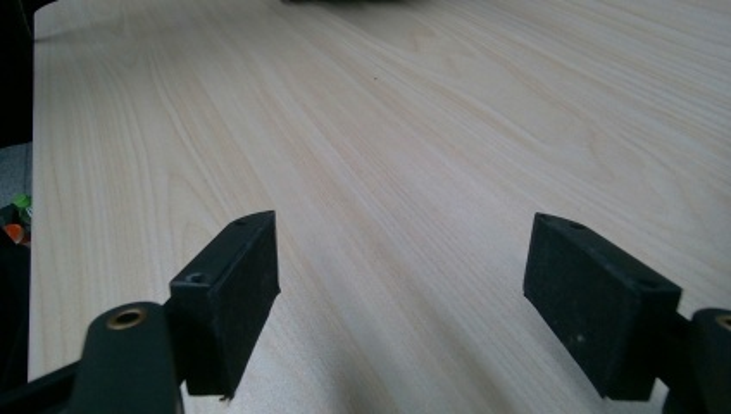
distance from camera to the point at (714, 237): 5.4 inches
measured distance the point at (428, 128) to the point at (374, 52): 3.5 inches
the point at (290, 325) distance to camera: 5.3 inches
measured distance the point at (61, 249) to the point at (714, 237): 10.6 inches
